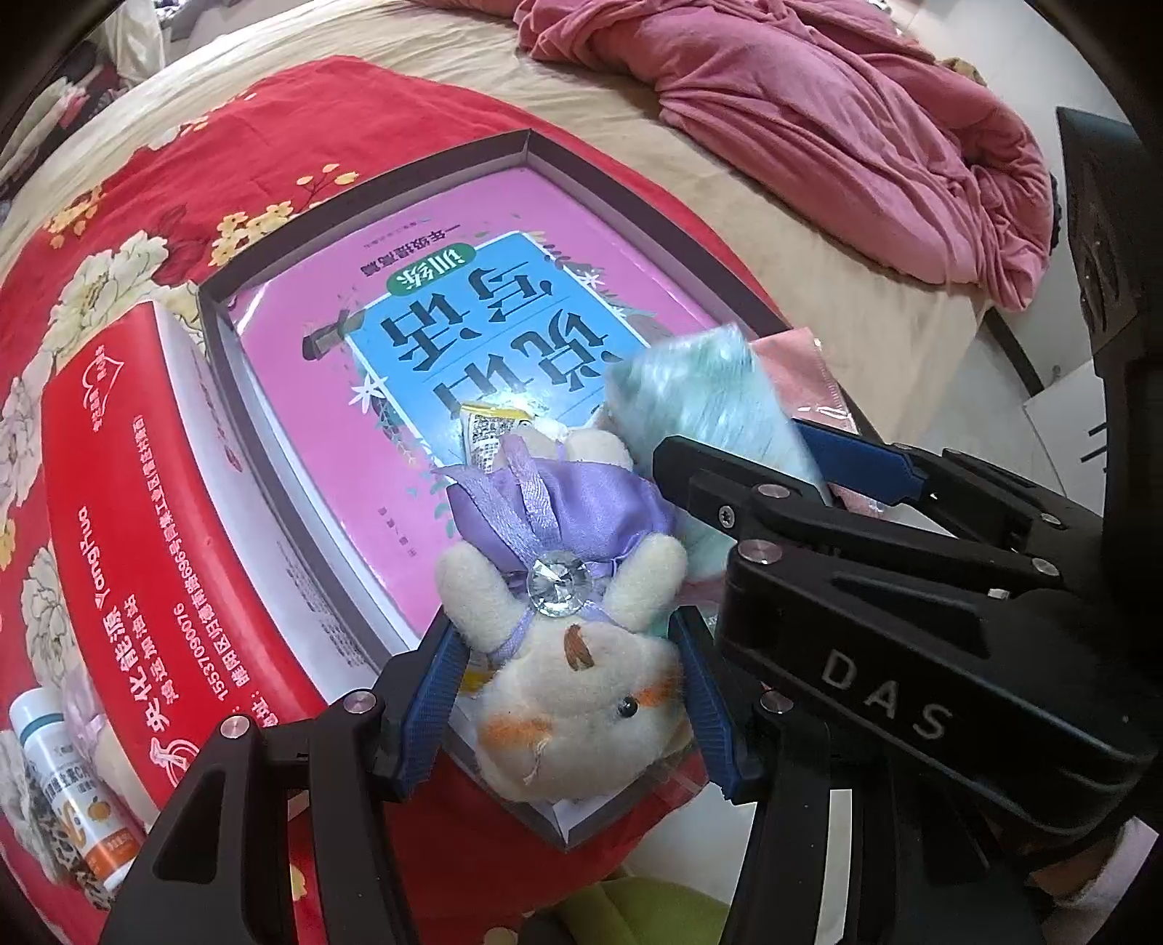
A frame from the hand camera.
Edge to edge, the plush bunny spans 0.052 m.
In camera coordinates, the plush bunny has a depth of 0.088 m.
